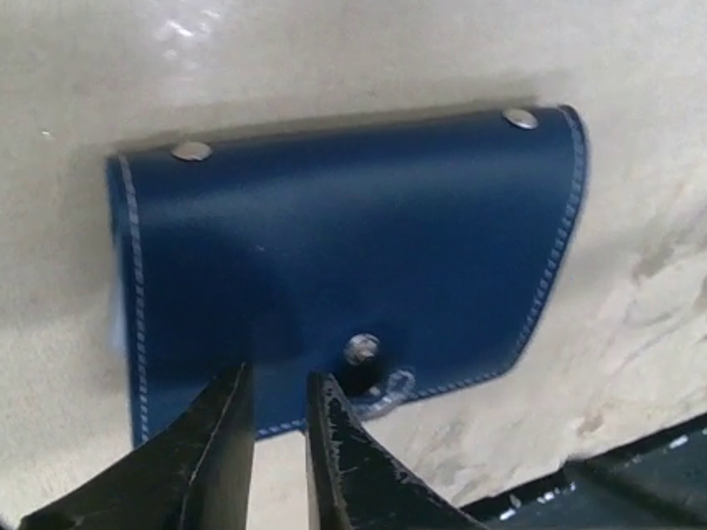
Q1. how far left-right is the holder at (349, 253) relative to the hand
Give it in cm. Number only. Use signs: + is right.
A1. +1.5

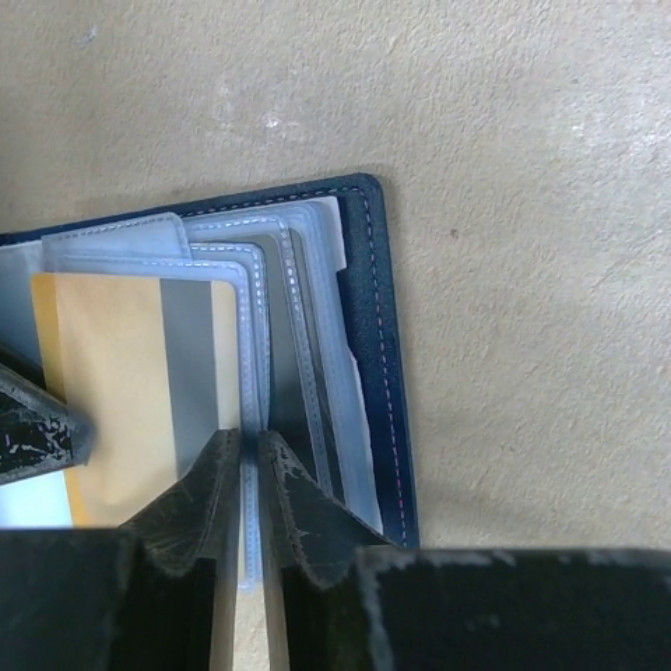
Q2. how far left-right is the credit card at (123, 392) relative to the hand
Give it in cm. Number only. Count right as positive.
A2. -3.4

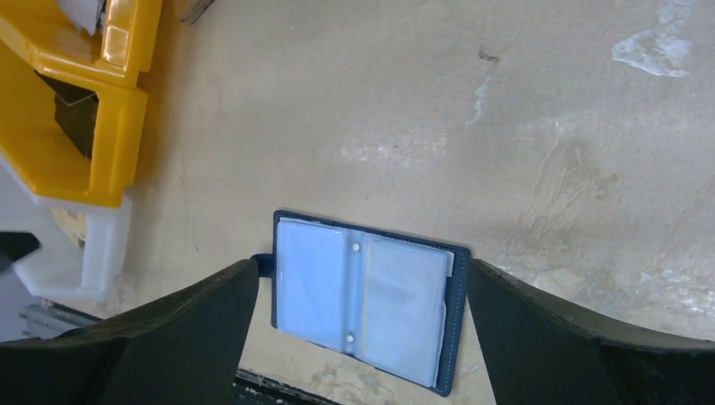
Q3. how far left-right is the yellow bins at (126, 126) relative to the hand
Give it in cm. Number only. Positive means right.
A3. -21.1

